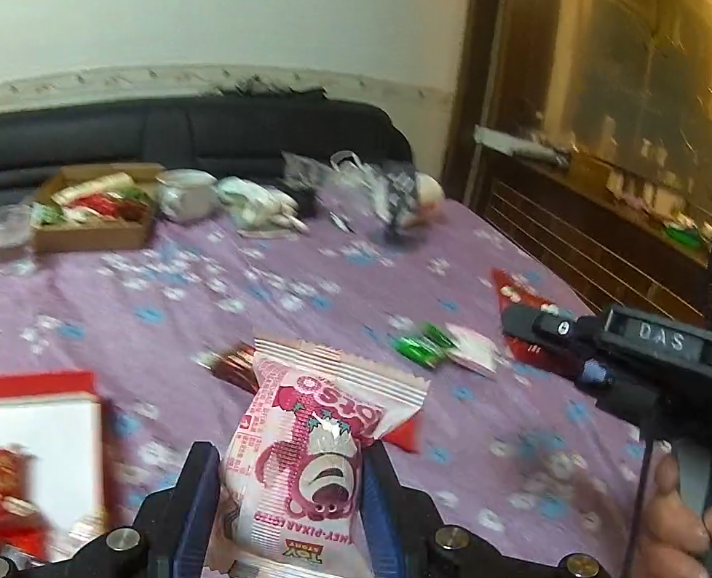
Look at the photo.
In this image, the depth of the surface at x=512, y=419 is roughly thirty-eight centimetres.
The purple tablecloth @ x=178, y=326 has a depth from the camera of forty-one centimetres.
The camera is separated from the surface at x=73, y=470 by twenty-three centimetres.
